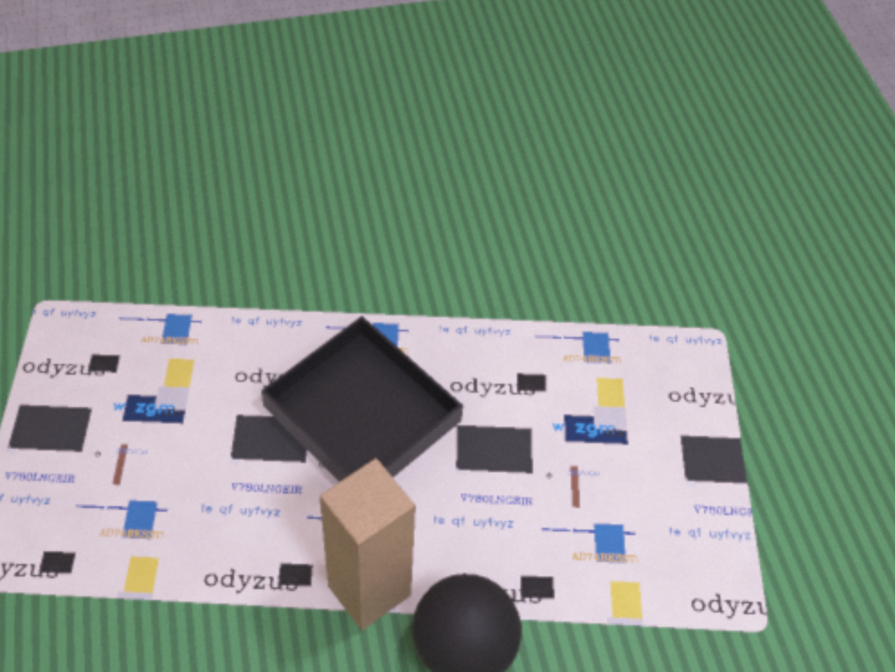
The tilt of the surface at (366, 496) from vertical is 90 degrees.
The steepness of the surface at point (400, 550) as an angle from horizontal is 90 degrees.
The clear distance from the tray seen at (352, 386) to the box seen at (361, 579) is 39mm.
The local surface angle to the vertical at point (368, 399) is 90 degrees.
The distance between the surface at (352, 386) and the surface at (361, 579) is 206mm.
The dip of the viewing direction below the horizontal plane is 55 degrees.
